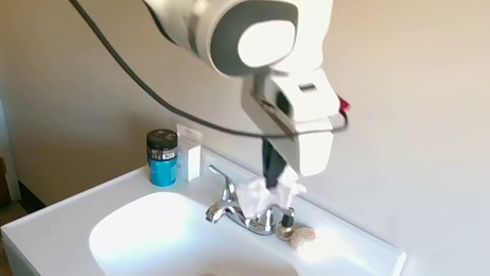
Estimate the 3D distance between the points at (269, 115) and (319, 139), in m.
0.095
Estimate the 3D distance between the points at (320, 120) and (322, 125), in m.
0.007
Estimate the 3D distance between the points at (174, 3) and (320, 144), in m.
0.242
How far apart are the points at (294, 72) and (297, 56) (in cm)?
1.9
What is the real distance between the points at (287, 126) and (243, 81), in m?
0.139
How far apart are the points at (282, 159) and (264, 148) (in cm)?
3.5
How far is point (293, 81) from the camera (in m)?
0.506
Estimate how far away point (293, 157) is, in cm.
54.2
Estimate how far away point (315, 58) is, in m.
0.506
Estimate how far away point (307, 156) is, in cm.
52.0
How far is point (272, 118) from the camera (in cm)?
57.6
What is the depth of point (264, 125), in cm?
60.4
